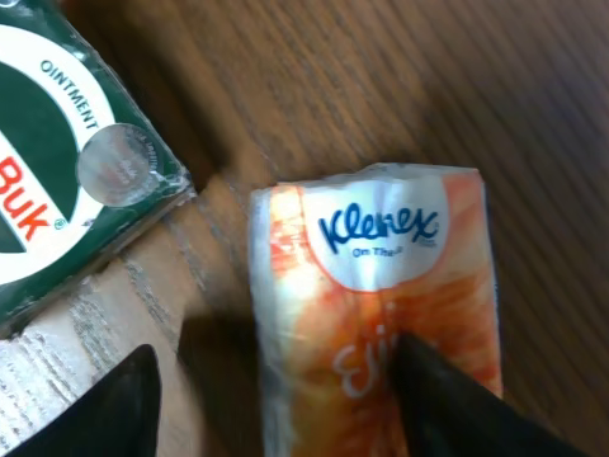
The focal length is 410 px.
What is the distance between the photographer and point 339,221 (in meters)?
0.083

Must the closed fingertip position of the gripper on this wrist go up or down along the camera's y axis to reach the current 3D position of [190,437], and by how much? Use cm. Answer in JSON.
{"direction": "down", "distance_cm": 2.0}

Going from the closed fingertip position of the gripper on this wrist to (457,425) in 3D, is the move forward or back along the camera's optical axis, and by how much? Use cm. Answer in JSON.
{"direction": "back", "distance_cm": 2.7}

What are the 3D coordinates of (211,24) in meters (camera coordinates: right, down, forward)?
(-0.026, -0.056, 0.111)

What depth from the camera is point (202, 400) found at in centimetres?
10.5

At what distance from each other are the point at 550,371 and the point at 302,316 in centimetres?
8.5

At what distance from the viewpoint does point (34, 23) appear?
8.2 cm

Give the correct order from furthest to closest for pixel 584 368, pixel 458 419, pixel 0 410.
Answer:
pixel 584 368 > pixel 0 410 > pixel 458 419

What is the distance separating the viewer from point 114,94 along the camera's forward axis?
3.30 inches

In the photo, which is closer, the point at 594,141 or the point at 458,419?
the point at 458,419

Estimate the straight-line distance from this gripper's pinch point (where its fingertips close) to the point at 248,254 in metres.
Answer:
0.032

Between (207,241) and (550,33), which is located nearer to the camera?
(207,241)

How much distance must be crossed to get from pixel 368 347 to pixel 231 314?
0.040m

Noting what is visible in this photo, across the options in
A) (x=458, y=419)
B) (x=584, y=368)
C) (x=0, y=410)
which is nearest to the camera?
(x=458, y=419)

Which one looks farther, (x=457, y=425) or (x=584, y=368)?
(x=584, y=368)

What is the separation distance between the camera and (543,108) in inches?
4.98

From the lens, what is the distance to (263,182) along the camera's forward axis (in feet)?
0.365

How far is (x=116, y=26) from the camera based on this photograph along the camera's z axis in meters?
0.106

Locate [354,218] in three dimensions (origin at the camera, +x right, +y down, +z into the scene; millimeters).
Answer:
(10, -2, 83)

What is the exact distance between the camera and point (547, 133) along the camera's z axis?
0.126m

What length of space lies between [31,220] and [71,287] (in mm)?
24

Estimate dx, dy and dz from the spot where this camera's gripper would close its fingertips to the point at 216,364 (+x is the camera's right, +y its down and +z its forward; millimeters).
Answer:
(-14, 1, 12)

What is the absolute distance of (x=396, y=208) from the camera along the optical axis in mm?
85

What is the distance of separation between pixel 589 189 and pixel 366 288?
0.285 feet

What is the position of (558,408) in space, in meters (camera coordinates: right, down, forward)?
(0.072, 0.051, 0.123)

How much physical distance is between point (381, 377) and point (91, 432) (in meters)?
0.054

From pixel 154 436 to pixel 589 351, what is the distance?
4.75 inches
